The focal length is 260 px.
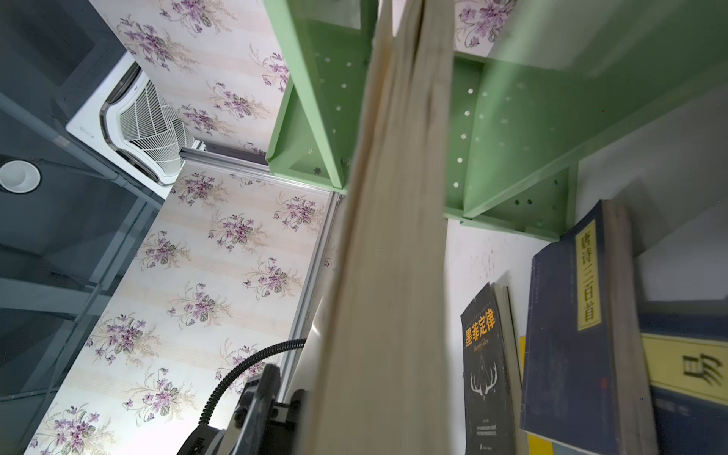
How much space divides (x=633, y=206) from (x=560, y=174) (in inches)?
3.74

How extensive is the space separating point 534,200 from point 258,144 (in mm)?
853

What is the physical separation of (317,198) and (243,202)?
0.253 metres

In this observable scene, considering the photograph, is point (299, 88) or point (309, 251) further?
point (309, 251)

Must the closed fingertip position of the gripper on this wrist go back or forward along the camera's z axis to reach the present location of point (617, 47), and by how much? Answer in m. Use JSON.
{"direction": "forward", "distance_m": 0.024}

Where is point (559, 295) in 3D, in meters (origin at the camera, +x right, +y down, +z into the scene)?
(0.197, 0.067, 0.263)

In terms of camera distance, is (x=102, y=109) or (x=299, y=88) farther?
(x=102, y=109)

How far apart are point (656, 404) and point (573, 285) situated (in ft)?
0.330

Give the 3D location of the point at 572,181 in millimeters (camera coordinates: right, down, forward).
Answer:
(241, -48, 301)

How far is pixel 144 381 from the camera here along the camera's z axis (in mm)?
675

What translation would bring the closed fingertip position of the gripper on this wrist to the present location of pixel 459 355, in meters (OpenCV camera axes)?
(0.190, 0.204, 0.437)

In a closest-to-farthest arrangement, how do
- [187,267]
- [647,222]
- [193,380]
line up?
[647,222]
[193,380]
[187,267]

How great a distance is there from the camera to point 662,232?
0.652 feet

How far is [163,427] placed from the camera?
643mm

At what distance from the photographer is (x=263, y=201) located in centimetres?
88.0

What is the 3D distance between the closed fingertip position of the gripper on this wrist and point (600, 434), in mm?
185

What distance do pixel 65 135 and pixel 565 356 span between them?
243.6 cm

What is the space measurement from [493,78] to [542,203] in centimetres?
14.7

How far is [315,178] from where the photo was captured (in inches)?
11.48

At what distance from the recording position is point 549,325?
264 millimetres

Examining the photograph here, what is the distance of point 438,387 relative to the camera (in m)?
0.075

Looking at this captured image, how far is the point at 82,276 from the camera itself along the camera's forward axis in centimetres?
212.8

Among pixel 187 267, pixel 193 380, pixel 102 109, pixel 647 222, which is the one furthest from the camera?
pixel 102 109

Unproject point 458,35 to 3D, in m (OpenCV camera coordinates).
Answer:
(0.153, -0.305, 0.436)

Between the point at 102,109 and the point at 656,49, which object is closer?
the point at 656,49

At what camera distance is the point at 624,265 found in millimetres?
202

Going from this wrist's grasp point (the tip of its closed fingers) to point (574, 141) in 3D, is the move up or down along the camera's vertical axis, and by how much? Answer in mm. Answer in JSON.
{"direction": "up", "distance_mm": 92}
